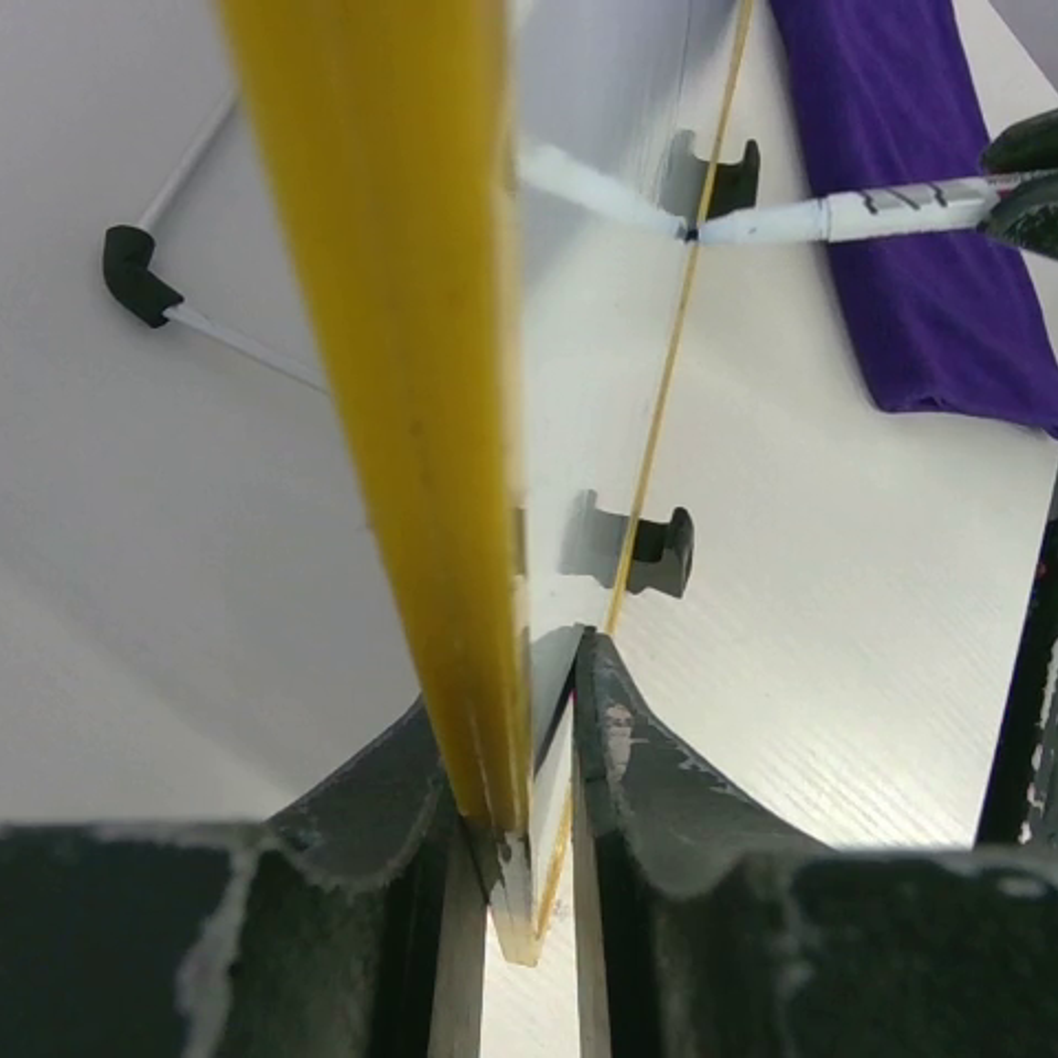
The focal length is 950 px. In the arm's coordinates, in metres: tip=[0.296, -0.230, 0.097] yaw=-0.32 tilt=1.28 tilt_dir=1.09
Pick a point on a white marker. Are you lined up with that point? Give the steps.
White marker: pixel (948, 203)
Going straight down, the gripper lands at: (334, 732)
Error right in the picture ≈ 0.088 m
Error up in the picture ≈ 0.102 m
Picture right, in the arm's axes = (cos(yaw), sin(yaw)) = (cos(-0.32), sin(-0.32)) = (0.949, -0.315)
Picture up, in the arm's axes = (-sin(yaw), cos(yaw)) = (0.315, 0.949)
Move = error right × picture right + error up × picture up = 0.088 × (0.949, -0.315) + 0.102 × (0.315, 0.949) = (0.116, 0.069) m
New position = tip + move = (0.296, -0.230) + (0.116, 0.069) = (0.412, -0.161) m
Distance to move = √(0.116² + 0.069²) = 0.135 m
Lined up (within 0.02 m)? 0.135 ≥ 0.02, so no
